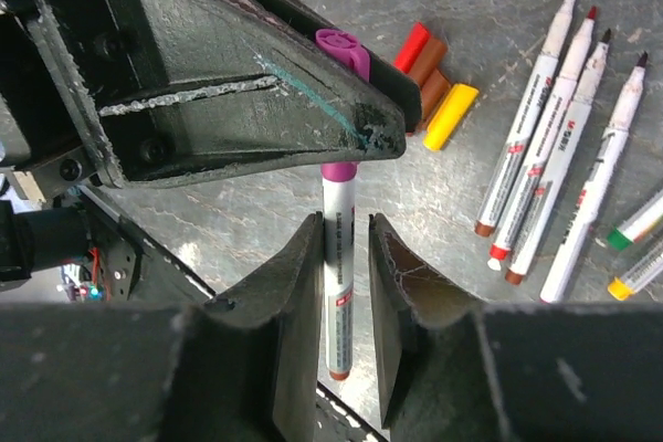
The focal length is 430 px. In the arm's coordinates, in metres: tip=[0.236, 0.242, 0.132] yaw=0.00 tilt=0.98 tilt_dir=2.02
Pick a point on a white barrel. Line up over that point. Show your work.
White barrel: at (338, 287)
Spot straight below the gripper: (460, 199)
Offset right in the picture ≈ 0.000 m
Offset up in the picture ≈ -0.020 m
Picture right, in the arm's axes = (cos(yaw), sin(yaw)) = (cos(0.00), sin(0.00)) = (1.000, 0.000)
Picture up, in the arm's axes = (-sin(yaw), cos(yaw)) = (0.000, 1.000)
Move = offset right · picture right + offset up · picture up = 0.000 · (1.000, 0.000) + (-0.020) · (0.000, 1.000) = (0.000, -0.020) m
Goal = tip + move = (0.236, 0.242) + (0.000, -0.020) = (0.236, 0.222) m
Length of the move = √(0.000² + (-0.020)²) = 0.02000 m
Lined up before moving (within 0.02 m)? 0.02000 ≥ 0.02, so no
